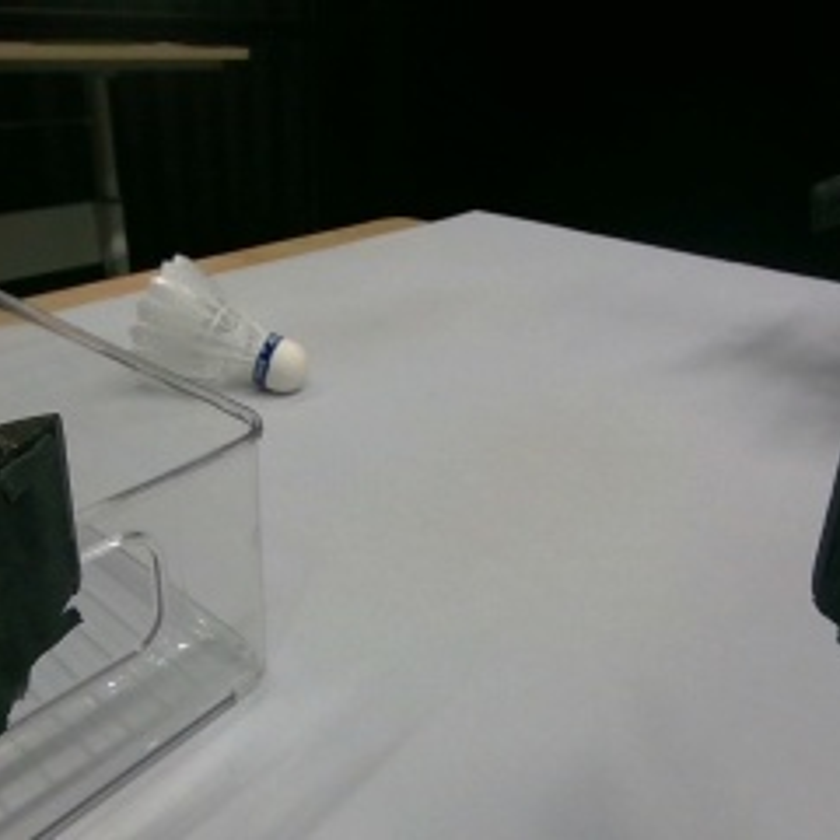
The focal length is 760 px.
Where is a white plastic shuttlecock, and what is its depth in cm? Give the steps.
Pixel: (197, 337)
Endpoints: (148, 292), (275, 391)
Size in the image = sqrt((275 - 148)**2 + (391 - 292)**2) = 161 px
Actual size ~ 7.4 cm
Distance from the camera = focal length * actual size / size in the image = 760 * 7.4 / 161 = 34.9 cm
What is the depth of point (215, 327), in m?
0.354
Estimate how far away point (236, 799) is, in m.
0.172
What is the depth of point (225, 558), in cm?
17.5
